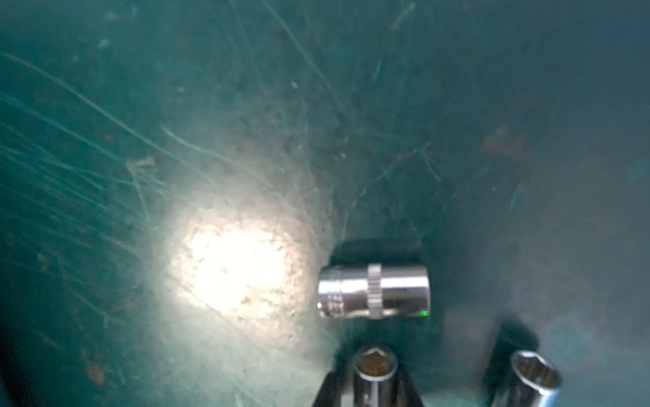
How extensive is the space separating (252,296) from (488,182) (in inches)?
2.63

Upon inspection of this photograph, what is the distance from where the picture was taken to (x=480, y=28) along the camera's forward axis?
64 millimetres

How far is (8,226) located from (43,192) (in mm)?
16

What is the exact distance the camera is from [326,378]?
0.292 ft

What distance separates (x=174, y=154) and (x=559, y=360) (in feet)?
0.368

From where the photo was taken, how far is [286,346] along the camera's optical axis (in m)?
0.094

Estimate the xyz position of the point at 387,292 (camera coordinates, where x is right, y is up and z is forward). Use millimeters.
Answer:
(15, -19, 72)

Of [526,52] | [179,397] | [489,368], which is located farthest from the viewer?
[179,397]

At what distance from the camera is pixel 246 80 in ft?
0.246

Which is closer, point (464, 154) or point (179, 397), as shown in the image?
point (464, 154)

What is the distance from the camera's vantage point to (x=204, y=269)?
0.298ft

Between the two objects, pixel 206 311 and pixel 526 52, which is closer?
pixel 526 52

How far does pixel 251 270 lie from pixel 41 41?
0.217 feet

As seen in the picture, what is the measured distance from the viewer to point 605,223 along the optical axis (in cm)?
7.0

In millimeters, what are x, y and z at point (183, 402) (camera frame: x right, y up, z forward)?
(-44, -59, 106)

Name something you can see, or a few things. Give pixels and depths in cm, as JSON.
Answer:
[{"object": "mat", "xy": [599, 88], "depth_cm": 6.3}]

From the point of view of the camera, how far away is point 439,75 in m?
0.068

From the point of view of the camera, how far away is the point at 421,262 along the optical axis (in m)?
0.080
